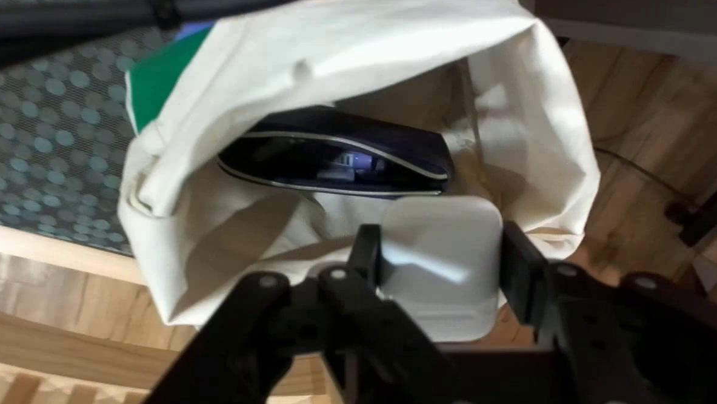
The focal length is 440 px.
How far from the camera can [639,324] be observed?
0.10 metres

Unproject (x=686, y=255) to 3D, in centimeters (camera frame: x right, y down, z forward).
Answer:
(117.9, 19.3, 159.9)

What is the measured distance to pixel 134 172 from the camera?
0.749 ft

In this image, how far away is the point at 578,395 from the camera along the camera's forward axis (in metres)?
0.08

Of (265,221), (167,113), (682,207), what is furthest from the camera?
(682,207)

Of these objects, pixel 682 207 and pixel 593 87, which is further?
pixel 682 207

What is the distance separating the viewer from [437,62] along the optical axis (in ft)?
0.61

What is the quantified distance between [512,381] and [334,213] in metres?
0.29

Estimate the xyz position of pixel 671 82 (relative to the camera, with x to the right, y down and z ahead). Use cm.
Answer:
(91.8, -34.9, 131.4)

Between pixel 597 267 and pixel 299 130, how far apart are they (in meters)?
1.57

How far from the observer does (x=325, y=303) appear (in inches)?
4.53

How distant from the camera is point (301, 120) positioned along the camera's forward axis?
290mm

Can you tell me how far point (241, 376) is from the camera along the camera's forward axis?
0.288 feet

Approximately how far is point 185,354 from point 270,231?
26.7 cm

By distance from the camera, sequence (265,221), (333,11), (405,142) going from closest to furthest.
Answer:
(333,11) < (405,142) < (265,221)

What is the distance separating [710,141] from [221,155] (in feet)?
5.42

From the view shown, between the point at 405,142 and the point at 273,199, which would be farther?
the point at 273,199

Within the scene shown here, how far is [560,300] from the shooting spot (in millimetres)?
108

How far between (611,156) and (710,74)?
349mm

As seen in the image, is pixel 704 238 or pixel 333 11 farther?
pixel 704 238

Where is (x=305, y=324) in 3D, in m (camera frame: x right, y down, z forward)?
(-0.014, 0.032, 0.114)

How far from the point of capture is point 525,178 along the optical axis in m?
0.32

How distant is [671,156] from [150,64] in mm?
1602
